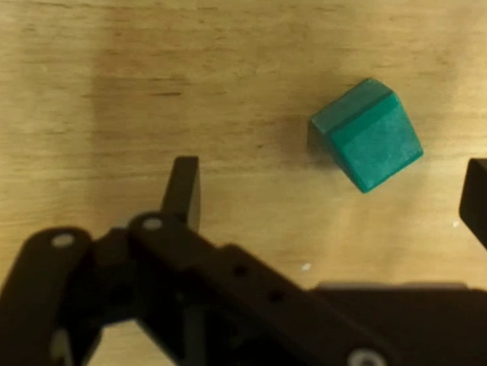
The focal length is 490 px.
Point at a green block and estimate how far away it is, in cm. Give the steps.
Position in the image: (377, 143)
Edges: (339, 98), (391, 176)
Apparent size = √((391 − 339)² + (176 − 98)²) = 94 px
Real size ≈ 4.0 cm
Depth = focal length × real size ÷ apparent size = 490 × 4.0 ÷ 94 = 20.9 cm
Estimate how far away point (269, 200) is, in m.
0.229
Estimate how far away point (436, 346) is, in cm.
8.1
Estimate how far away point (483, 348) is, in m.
0.080
